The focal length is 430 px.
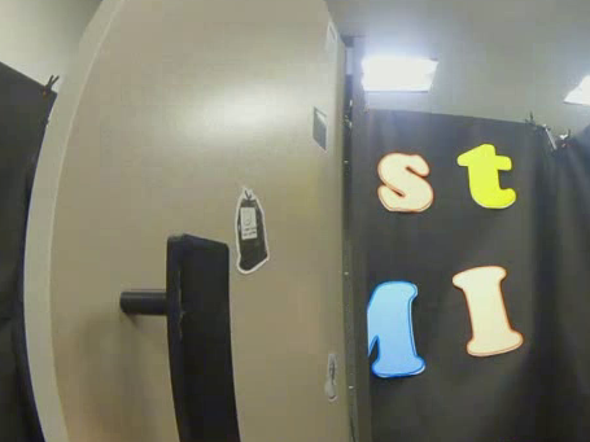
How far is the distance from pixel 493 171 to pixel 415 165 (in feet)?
0.872

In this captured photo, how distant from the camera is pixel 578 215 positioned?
0.938m

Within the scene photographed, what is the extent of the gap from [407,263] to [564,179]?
0.556 m

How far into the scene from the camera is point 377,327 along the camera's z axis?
44.01 inches

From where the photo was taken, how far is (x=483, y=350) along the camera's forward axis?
1.036 metres

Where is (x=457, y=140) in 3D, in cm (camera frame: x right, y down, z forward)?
(53.7, -32.5, 133.0)

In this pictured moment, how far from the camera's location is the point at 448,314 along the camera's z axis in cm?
110.0

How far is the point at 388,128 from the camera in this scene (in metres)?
1.361

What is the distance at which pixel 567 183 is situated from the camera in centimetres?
101.2

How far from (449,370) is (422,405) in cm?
13.8

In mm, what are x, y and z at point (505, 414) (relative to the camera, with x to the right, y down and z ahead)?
(569, 614, 943)

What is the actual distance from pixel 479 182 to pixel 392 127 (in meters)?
0.359

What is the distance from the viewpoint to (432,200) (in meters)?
1.250

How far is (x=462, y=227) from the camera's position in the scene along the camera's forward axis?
1200 millimetres

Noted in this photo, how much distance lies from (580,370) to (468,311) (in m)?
0.380

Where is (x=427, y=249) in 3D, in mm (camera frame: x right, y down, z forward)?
(390, 93, 1188)

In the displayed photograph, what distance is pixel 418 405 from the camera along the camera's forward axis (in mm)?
1009

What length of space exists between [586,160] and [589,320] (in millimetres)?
501
